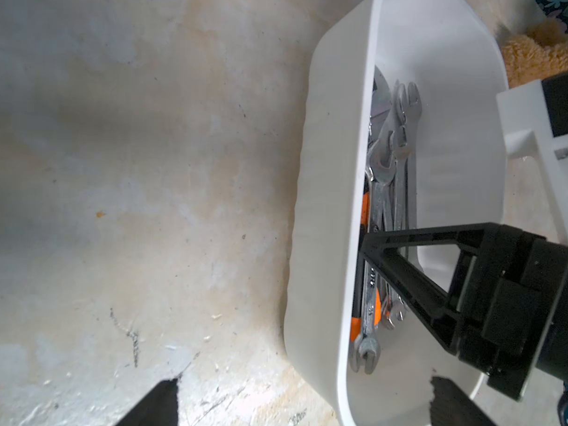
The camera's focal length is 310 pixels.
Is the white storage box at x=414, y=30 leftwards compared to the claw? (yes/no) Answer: No.
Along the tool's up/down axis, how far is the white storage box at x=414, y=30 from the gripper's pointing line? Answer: 0.097 meters up.
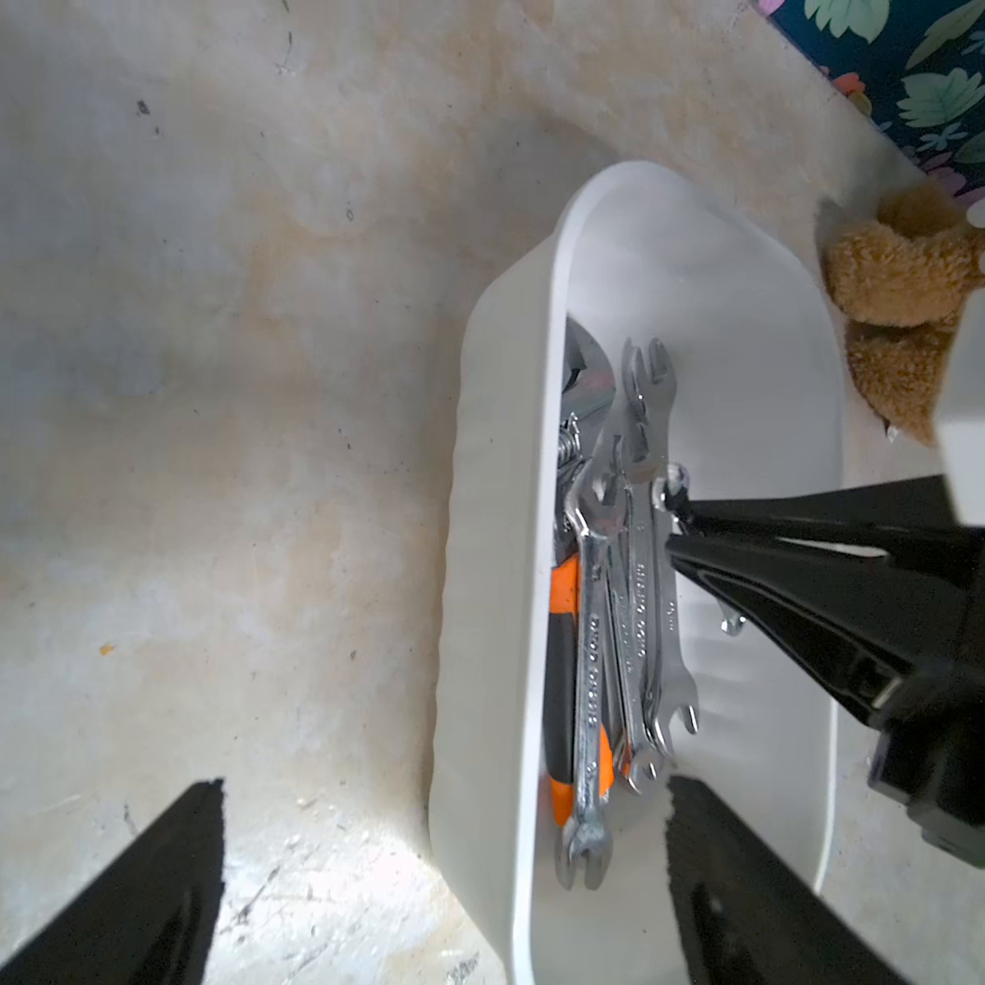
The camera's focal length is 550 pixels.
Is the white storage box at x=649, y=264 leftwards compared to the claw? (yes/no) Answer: No.
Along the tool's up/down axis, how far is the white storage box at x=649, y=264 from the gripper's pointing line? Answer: 0.067 meters up.
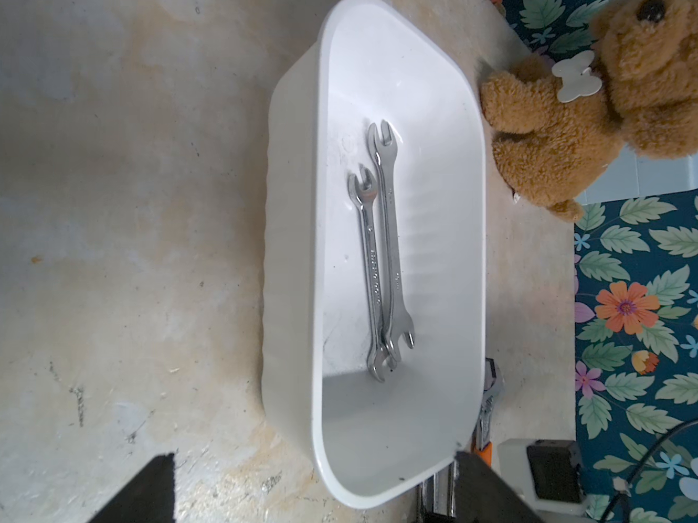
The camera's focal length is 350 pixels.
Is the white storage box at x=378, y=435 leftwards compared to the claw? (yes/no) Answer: No.
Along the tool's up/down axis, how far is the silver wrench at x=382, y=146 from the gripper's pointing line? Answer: 0.046 meters up.
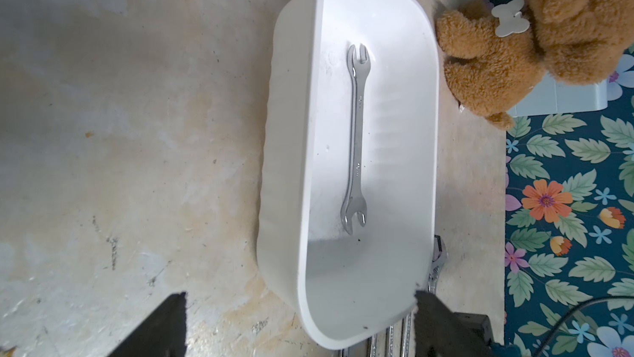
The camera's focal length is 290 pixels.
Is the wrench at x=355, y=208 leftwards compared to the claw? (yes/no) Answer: No.
